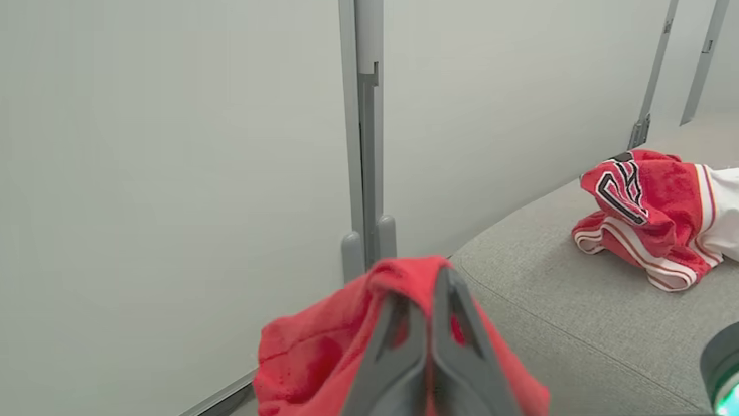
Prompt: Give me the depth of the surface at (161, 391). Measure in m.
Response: 0.684

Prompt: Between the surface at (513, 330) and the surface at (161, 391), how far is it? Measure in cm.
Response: 48.4

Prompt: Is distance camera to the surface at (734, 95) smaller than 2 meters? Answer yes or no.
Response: yes

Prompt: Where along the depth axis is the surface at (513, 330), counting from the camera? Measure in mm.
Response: 488

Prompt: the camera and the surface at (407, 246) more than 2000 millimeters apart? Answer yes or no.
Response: no

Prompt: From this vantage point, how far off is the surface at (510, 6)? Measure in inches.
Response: 35.3

